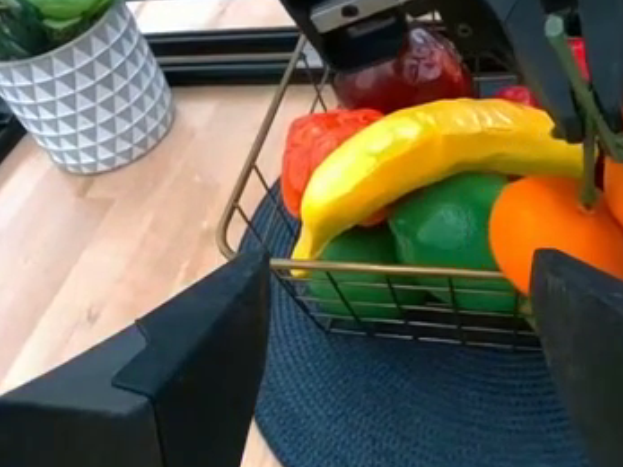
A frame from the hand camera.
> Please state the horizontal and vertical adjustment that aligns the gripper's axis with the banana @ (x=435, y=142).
You'd move 0.030 meters to the right and 0.020 meters down.
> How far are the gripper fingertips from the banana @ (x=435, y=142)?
My estimate: 0.161 meters.
